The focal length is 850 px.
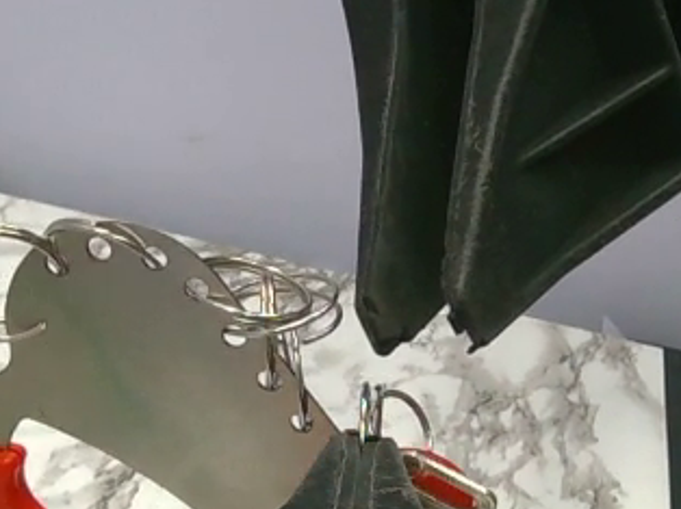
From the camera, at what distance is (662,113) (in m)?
0.187

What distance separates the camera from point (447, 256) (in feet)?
0.521

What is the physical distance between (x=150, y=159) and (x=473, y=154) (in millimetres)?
705

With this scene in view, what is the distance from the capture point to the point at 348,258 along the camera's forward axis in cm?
81.6

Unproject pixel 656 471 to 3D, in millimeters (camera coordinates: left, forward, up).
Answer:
(-213, 549, -146)

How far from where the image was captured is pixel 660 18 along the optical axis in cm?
18.1

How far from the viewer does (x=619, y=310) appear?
0.762 m

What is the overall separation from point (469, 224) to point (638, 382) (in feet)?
1.782

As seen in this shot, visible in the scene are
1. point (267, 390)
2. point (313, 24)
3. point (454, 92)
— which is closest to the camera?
point (267, 390)

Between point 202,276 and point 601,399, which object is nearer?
point 202,276

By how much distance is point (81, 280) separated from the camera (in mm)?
156

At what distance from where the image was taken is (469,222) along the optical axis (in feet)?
0.512

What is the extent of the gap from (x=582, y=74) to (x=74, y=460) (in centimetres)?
42.0

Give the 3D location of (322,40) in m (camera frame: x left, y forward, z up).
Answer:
(0.014, 0.740, 0.178)

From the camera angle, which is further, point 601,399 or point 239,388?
point 601,399

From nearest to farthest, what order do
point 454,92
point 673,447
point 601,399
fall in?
1. point 454,92
2. point 673,447
3. point 601,399

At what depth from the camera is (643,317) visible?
2.485ft

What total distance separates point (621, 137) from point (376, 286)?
0.214 feet

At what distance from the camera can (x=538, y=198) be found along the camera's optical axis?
0.167 m

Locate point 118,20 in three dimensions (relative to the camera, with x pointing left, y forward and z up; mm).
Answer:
(194, 788, 204)

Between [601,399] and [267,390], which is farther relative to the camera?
[601,399]

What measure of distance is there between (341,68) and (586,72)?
1.891ft

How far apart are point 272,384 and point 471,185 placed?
0.171ft
